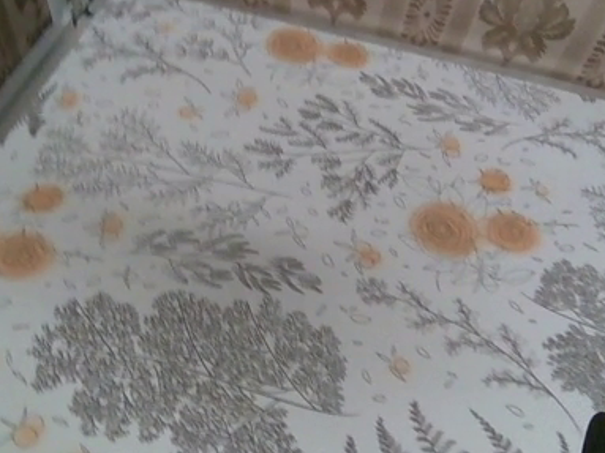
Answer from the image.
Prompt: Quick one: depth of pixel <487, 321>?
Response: 0.339 m

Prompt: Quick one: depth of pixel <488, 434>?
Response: 0.302 m

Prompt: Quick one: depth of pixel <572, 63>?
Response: 0.481 m

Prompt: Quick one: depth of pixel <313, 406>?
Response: 0.300 m

